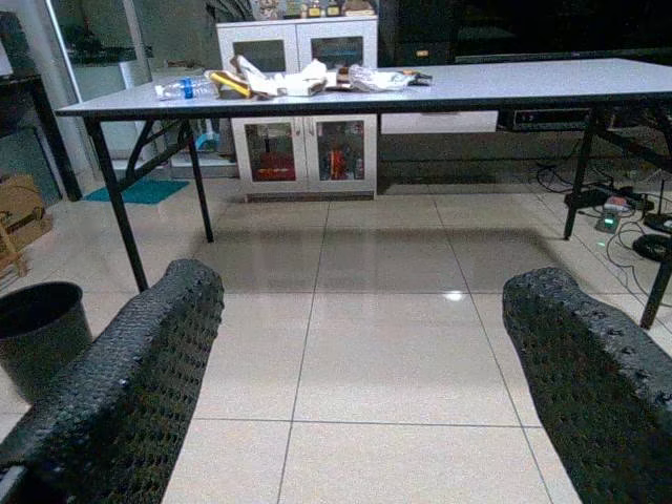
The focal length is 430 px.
**Question:** please estimate depth for the spot at pixel <612, 276>
**Answer:** 60.1 inches

**Question:** Distance of the spot at pixel <368, 23> from the lens?
**Answer:** 72.2 inches

**Question:** Let me know the depth of the spot at pixel <527, 263>.
**Answer:** 64.2 inches

**Question:** Checking: how far is the spot at pixel <588, 471> from my camera right now?
**Answer:** 2.9 inches

**Question:** How far off is the spot at pixel <405, 98> from whoever took this picture?
**Answer:** 39.5 inches

**Question:** Now determine: the spot at pixel <130, 421> or the spot at pixel <412, 432>, which is farther from the camera?
**Answer:** The spot at pixel <412, 432>

**Question:** How far apart, point to point, are the spot at pixel <130, 421> and the spot at pixel <368, 23>?
**Answer:** 80.1 inches

